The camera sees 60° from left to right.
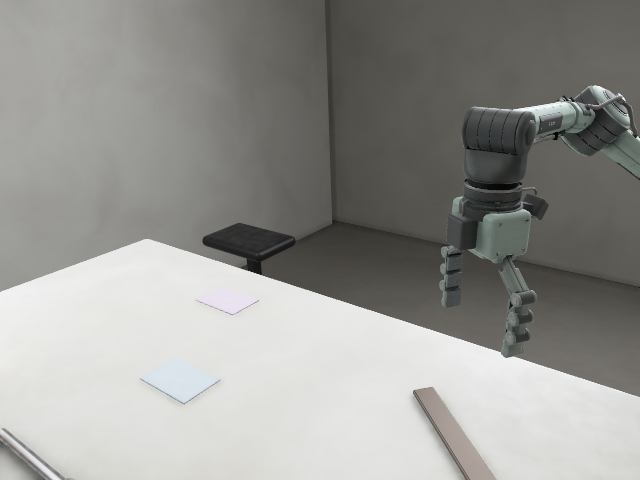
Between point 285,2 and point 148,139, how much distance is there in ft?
3.869

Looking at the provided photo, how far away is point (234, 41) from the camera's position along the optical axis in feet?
9.465

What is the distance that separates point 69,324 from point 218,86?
6.433 feet

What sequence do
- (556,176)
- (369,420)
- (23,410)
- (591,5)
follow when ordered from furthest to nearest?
1. (556,176)
2. (591,5)
3. (23,410)
4. (369,420)

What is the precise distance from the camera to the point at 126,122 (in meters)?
2.488

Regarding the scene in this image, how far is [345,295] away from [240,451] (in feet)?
6.921

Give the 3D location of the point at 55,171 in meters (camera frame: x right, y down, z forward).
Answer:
(-1.084, -0.281, 2.278)

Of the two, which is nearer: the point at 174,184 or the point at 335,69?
the point at 174,184

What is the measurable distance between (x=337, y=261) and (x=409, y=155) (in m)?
0.798

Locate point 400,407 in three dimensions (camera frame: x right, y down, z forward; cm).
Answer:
(12.5, 26.1, 86.5)

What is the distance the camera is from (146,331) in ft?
3.656

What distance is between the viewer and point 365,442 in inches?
31.36

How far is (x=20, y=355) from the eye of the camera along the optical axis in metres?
1.049

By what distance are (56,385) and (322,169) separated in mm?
2867

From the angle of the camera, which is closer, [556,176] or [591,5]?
[591,5]

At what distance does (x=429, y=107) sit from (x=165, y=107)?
1.507m

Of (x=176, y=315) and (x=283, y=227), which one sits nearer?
(x=176, y=315)

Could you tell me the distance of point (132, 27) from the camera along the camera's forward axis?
2.420 metres

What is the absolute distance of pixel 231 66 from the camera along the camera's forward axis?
2902 millimetres

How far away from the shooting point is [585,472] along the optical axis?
72.9 cm

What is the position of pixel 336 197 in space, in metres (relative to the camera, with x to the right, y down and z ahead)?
(0.116, -0.298, 3.891)

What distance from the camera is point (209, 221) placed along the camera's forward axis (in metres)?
2.994

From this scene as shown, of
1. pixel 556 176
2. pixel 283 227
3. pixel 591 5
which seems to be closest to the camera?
pixel 591 5
